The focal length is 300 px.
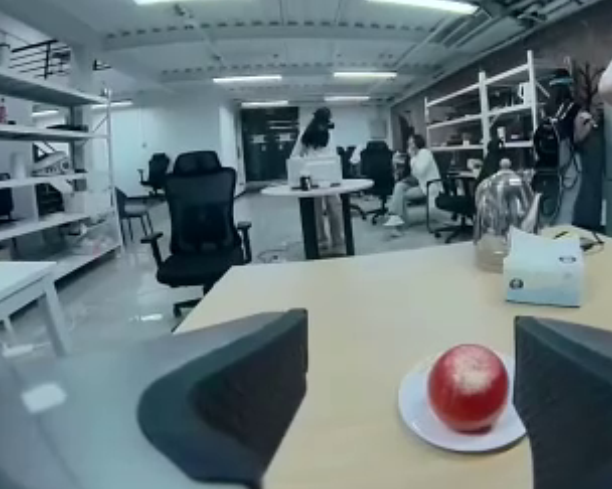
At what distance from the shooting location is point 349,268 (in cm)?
72.6

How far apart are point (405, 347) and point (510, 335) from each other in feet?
0.488

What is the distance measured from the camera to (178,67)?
16.630ft

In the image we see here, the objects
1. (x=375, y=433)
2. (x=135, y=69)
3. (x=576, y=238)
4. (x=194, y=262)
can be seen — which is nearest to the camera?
(x=375, y=433)

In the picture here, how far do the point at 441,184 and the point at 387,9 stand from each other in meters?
2.342

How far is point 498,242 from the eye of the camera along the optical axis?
1.811 ft

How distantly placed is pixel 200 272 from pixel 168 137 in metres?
4.977

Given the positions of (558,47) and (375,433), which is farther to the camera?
(558,47)

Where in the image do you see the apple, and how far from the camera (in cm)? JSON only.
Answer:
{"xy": [468, 383], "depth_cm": 23.2}

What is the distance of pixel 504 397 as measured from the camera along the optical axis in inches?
8.88

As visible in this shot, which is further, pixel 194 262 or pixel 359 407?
pixel 194 262

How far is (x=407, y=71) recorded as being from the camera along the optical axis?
437.4 cm

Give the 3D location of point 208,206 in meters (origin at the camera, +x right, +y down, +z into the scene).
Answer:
(-0.663, -0.240, 2.128)

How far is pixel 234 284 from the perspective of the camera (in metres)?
0.723

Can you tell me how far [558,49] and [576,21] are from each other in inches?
15.74

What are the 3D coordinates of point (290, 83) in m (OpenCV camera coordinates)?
(-0.392, -2.757, 4.955)

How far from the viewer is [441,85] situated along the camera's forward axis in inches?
168.76

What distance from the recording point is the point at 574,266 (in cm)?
35.1
